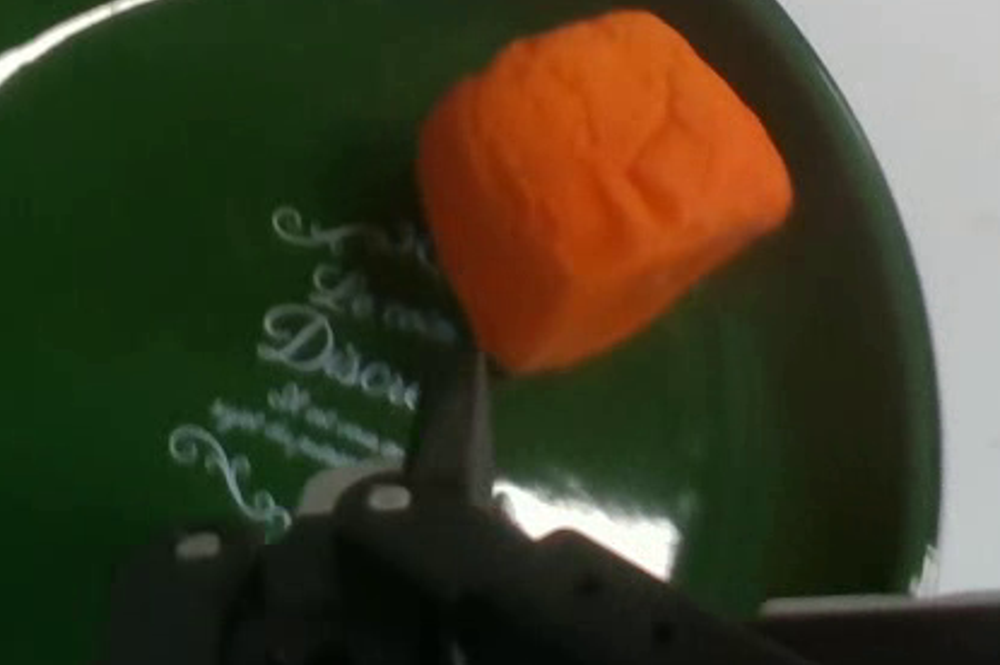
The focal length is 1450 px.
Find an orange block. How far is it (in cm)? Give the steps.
Position in the image: (601, 179)
Endpoints: (448, 281), (721, 79)
Apparent size = √((721 - 448)² + (281 - 79)²) = 340 px
Real size ≈ 6.4 cm
Distance = focal length · real size / apparent size = 1450 · 6.4 / 340 = 27.3 cm
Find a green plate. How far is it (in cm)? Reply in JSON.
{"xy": [32, 268], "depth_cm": 25.9}
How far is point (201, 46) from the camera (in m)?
0.28
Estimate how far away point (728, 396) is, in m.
0.30
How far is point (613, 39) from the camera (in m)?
0.27
